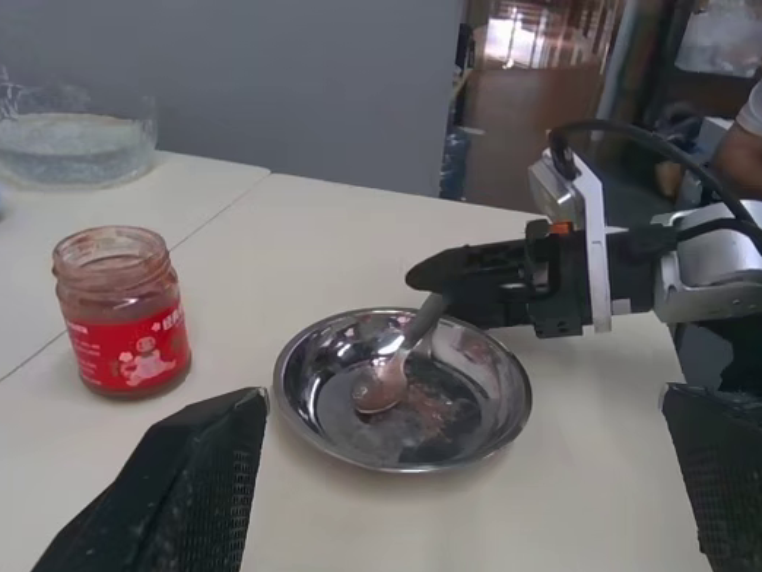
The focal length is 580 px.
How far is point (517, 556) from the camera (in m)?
0.253
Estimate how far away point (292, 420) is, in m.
0.282
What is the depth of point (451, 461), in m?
0.268
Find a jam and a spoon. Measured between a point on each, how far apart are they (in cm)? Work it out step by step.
Jam: pixel (121, 312), depth ~ 27.5 cm
Spoon: pixel (397, 358), depth ~ 34.5 cm
Offset across the image ~ 13.2 cm
Depth offset = 34.5 - 27.5 = 7.0 cm
Straight-line distance = sqrt(offset across the image**2 + depth offset**2) = sqrt(13.2**2 + 7.0**2) = 14.9 cm
